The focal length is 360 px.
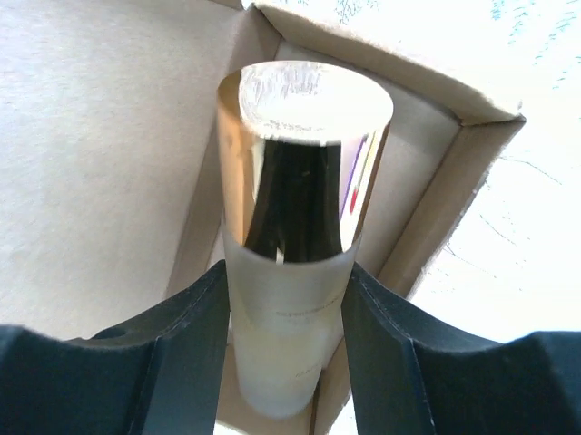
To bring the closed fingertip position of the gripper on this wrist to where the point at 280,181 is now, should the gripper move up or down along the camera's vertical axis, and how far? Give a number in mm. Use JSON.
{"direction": "up", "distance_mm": 28}

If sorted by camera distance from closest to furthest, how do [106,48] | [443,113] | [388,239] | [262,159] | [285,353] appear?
[262,159]
[106,48]
[285,353]
[443,113]
[388,239]

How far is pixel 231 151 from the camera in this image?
85 millimetres

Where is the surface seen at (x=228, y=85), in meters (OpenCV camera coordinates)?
(-0.016, -0.034, 0.089)

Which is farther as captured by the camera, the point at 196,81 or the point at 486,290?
the point at 486,290

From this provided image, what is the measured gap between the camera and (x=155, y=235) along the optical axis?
13.3 centimetres

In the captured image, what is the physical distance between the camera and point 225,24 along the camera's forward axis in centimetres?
11.0

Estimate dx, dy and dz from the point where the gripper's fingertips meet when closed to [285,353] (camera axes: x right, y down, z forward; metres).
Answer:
(-0.001, 0.028, -0.022)

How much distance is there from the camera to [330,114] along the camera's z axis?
85 mm

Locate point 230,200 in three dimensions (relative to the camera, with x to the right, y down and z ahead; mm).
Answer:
(-16, -6, 96)

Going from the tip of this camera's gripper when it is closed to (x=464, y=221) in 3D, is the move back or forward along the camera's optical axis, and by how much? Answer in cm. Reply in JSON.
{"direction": "forward", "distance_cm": 2.1}

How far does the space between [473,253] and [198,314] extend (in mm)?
144

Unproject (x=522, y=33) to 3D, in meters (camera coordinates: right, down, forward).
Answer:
(0.093, -0.075, 0.141)

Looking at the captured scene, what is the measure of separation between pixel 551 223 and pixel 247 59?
0.504ft

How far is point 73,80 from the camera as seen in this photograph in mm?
102

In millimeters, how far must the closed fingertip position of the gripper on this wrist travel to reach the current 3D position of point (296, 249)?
55

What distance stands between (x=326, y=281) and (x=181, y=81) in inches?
3.06

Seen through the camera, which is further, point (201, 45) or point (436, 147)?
point (436, 147)

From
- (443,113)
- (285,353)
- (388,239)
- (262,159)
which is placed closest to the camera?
(262,159)

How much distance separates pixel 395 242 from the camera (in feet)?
0.588

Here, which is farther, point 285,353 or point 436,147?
point 436,147

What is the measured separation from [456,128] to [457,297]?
0.285 feet

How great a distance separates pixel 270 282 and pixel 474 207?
0.377 feet

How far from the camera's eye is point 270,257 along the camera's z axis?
0.323ft

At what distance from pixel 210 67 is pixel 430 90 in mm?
81

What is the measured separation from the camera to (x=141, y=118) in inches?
4.45

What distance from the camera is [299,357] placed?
0.131 m
